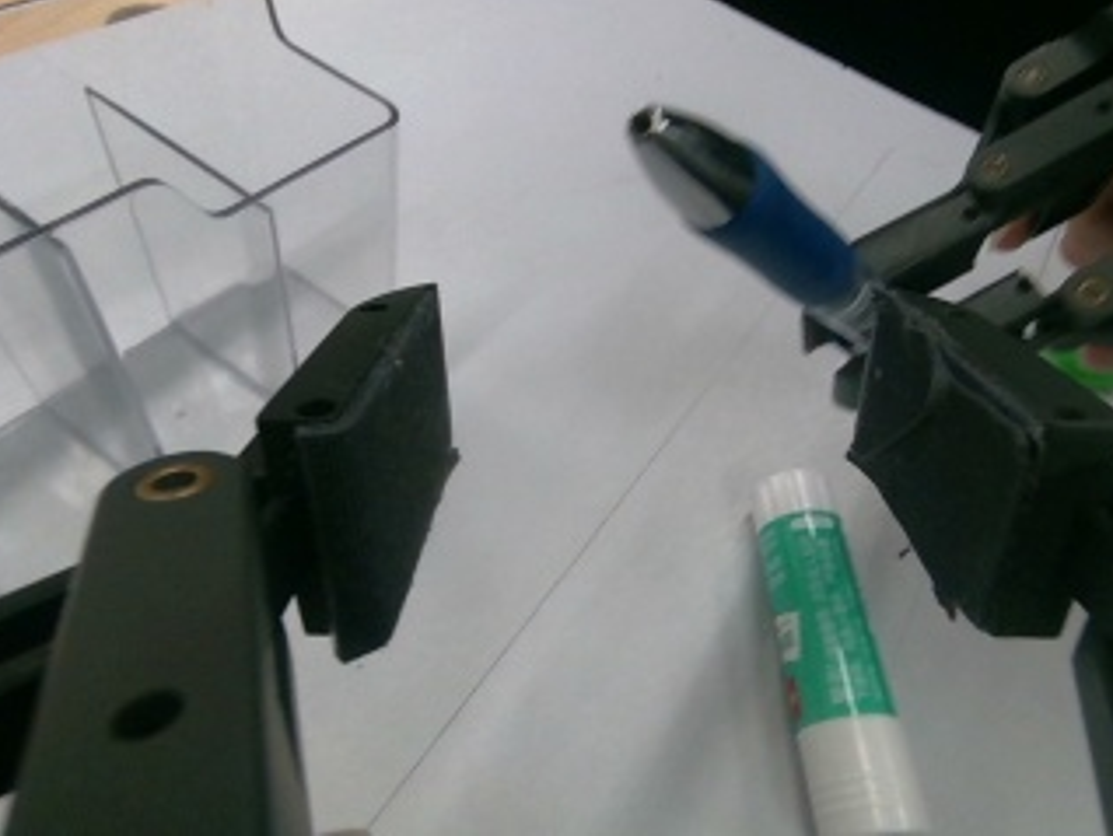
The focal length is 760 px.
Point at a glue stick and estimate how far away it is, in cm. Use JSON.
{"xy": [866, 799], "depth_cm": 17.0}
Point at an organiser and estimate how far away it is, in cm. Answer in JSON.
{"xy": [127, 194], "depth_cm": 12.9}
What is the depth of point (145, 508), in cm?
7.1
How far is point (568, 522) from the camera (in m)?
0.223
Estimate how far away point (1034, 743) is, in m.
0.212
